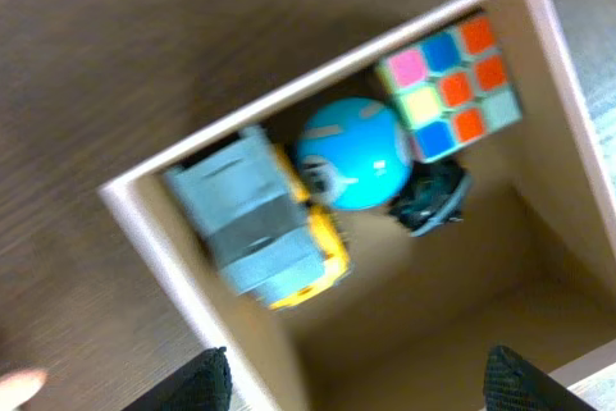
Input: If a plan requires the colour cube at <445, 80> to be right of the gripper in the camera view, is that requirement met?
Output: Yes
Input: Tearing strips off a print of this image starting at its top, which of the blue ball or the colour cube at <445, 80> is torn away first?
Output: The colour cube
